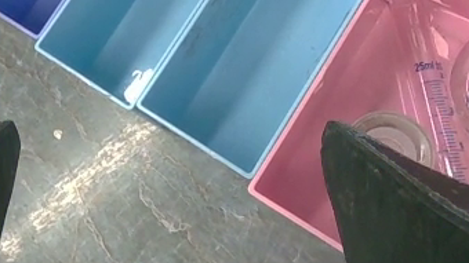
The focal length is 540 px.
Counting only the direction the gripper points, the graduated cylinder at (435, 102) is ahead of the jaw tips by 3.7in.
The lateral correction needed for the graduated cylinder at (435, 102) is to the right.
